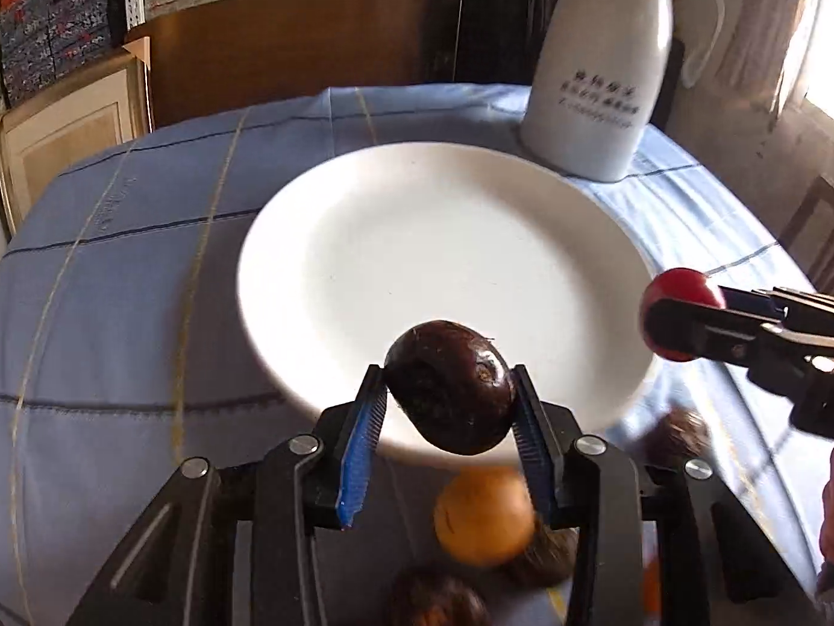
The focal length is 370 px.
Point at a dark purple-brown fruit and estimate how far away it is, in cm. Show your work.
Pixel: (445, 376)
Endpoints: (411, 329), (497, 443)
Size in pixels = √((497 − 411)² + (443 − 329)²) = 143 px
Actual size ≈ 4.2 cm
Distance = focal length × actual size ÷ size in pixels = 370 × 4.2 ÷ 143 = 10.9 cm
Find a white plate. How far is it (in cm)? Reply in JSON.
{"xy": [385, 239], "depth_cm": 25.1}
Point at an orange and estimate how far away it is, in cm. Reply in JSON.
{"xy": [482, 511], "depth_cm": 11.4}
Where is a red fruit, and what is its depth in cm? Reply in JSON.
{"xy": [690, 286], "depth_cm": 12.1}
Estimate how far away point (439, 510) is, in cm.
12.4
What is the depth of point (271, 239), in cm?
20.6
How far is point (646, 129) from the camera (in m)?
0.499
